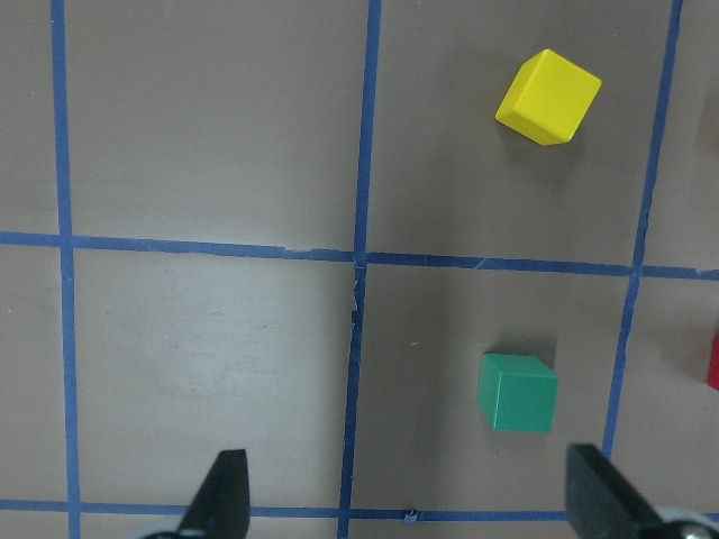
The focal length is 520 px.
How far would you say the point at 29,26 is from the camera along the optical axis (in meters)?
0.393

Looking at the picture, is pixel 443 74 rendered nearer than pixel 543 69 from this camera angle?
No

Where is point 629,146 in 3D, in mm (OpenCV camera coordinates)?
(224, -105, 436)

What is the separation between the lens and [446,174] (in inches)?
16.99

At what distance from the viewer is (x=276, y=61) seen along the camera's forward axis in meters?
0.408

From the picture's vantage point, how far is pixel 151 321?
0.438 m

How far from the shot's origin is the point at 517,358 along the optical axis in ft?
1.477

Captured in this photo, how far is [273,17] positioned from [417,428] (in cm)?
36.4

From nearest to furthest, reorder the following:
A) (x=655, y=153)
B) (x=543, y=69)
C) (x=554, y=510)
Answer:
(x=543, y=69), (x=655, y=153), (x=554, y=510)

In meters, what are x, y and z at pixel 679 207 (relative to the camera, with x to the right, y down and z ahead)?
(0.273, -0.056, 0.448)

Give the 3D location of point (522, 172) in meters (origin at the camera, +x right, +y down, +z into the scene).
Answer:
(0.134, -0.083, 0.435)

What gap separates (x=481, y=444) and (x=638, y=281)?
0.660 feet

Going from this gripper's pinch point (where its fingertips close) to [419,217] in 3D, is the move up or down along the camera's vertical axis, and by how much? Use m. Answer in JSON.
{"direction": "up", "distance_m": 0.103}

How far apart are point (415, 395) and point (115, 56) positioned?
14.55 inches

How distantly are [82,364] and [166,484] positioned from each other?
130mm

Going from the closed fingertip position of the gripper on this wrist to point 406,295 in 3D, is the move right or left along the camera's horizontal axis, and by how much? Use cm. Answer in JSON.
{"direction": "right", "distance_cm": 2.5}

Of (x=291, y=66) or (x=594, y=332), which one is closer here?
(x=291, y=66)

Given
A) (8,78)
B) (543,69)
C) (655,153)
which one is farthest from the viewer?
(655,153)

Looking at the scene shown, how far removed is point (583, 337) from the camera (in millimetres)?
463

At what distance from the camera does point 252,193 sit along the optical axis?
42.5 centimetres

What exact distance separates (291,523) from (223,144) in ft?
1.124

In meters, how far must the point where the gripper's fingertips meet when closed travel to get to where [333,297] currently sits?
0.288

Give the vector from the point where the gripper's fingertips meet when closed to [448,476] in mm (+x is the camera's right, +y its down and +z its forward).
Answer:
(67, 131, 319)

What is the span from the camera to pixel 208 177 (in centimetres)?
42.1

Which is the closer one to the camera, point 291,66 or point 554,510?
point 291,66

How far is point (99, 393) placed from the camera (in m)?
0.447

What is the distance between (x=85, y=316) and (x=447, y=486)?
352 millimetres
